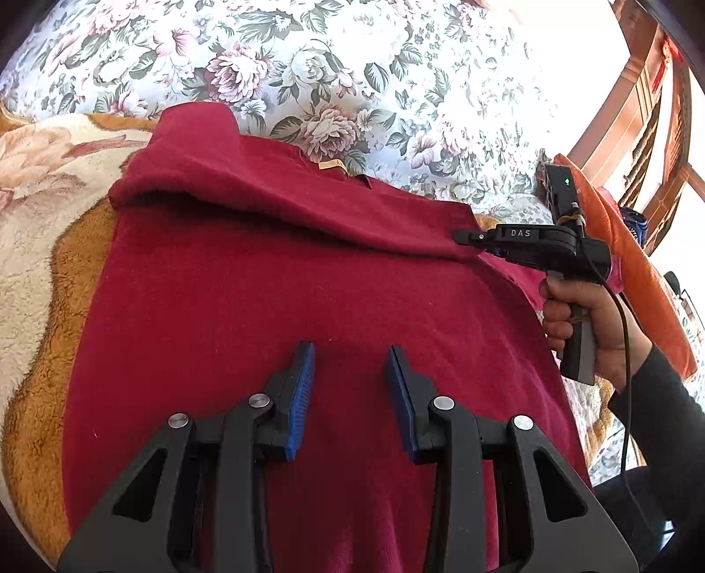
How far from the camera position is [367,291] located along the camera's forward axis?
6.13 inches

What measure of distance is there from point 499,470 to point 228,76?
1.332 feet

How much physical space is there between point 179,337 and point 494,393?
0.573 ft

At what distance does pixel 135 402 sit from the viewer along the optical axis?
0.231ft

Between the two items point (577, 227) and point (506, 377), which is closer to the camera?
point (506, 377)

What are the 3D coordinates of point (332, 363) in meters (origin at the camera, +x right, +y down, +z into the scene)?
(-0.008, 0.033, 0.119)

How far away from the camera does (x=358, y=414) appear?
0.105 meters

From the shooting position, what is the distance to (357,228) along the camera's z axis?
0.179 metres

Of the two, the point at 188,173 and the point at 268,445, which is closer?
the point at 268,445

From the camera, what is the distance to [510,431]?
6.4 centimetres

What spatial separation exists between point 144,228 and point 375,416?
0.482ft

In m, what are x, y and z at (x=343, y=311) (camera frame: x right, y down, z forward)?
(-0.003, 0.011, 0.139)

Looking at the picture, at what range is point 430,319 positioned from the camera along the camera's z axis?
163 millimetres

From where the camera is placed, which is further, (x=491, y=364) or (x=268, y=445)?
(x=491, y=364)

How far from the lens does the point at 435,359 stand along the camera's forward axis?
14.3 centimetres

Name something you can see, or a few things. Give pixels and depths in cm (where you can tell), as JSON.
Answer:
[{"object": "sweater", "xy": [273, 273], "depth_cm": 13.7}, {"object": "plush blanket", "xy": [39, 282]}]

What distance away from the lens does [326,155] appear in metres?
0.347

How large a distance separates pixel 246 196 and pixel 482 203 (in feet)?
1.656
